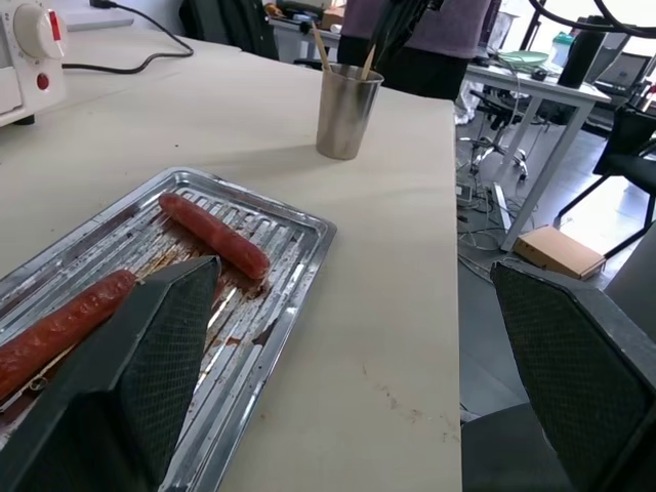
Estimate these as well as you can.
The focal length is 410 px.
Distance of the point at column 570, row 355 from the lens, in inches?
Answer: around 2.8 in
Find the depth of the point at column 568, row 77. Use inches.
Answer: around 50.1 in
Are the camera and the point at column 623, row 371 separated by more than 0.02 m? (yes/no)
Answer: yes
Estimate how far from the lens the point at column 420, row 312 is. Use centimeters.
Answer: around 25.0 cm
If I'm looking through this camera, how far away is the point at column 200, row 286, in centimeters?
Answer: around 9.0 cm
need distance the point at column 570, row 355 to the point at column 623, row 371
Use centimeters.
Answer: around 1.0 cm
